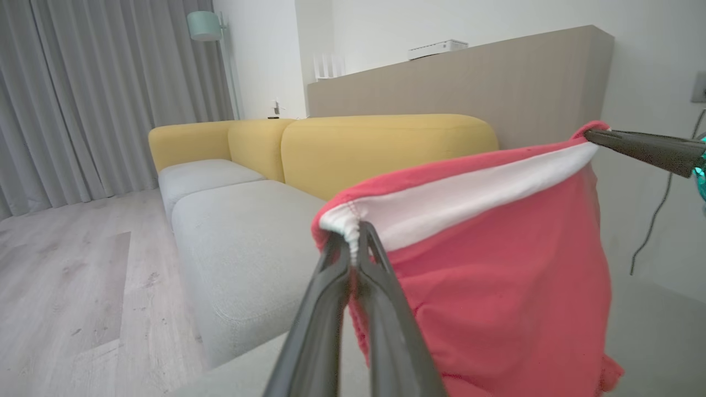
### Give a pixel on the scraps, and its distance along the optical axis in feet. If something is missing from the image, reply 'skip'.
skip

